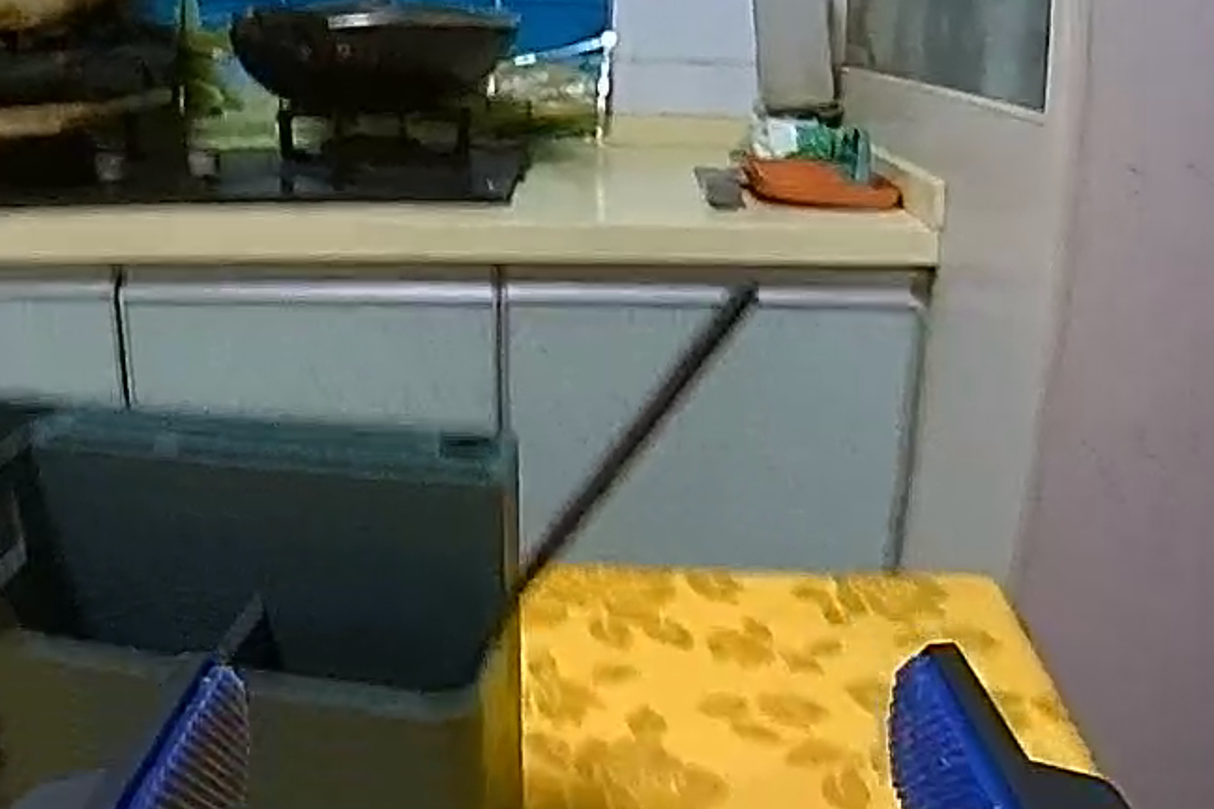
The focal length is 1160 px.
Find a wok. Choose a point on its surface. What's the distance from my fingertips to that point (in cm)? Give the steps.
Where the fingertips would meet: at (577, 702), depth: about 12.9 cm
Wok: at (375, 55), depth: about 111.1 cm
Forward = object depth - fingertip depth = 111.1 - 12.9 = 98.2 cm
Right of the fingertips: about -19.2 cm
Down from the fingertips: about -36.5 cm
Straight-line distance = sqrt(forward^2 + right^2 + down^2) = sqrt(98.2^2 + (-19.2)^2 + (-36.5)^2) = 106.5 cm
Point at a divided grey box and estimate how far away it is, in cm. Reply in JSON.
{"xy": [126, 538], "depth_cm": 34.2}
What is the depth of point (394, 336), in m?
1.030
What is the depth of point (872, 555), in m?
1.095
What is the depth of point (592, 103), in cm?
150.6
